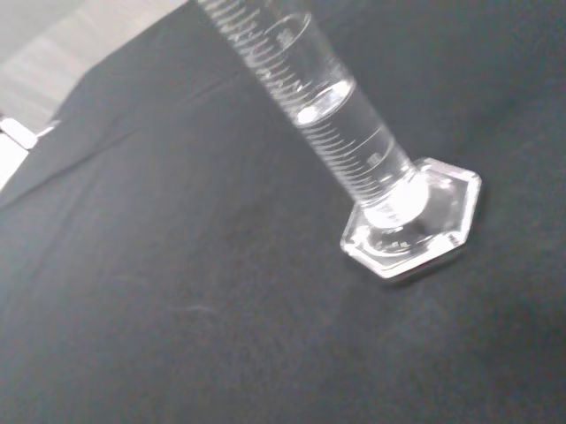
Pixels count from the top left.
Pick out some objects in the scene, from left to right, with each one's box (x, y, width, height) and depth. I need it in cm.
1. white object: [0, 117, 38, 33], 228.1 cm
2. clear graduated cylinder: [197, 0, 232, 229], 17.2 cm

